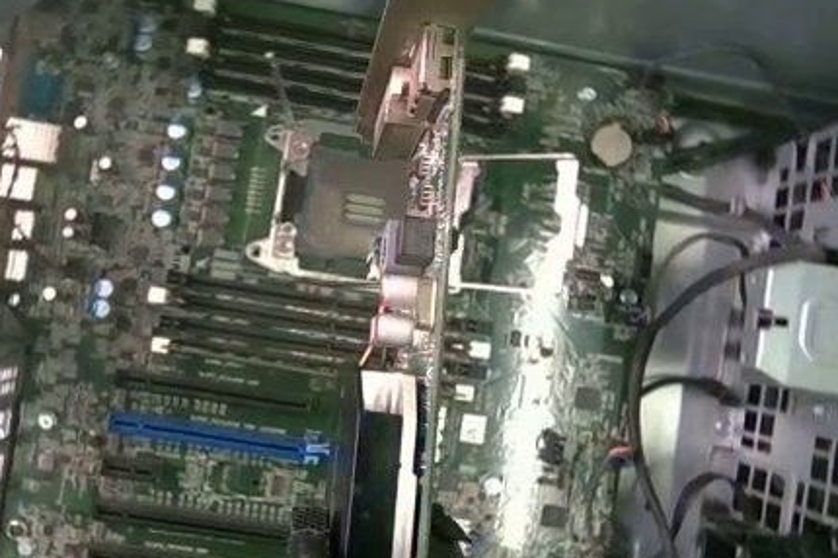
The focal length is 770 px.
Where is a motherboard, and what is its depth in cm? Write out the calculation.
Position in the image: (203, 235)
Edge pixels: (16, 309), (633, 339)
Size in pixels = √((633 − 16)² + (339 − 309)²) = 618 px
True size ≈ 29.2 cm
Depth = focal length × true size / size in pixels = 770 × 29.2 / 618 = 36.4 cm
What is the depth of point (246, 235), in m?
0.360
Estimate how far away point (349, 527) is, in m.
0.127
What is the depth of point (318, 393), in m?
0.359
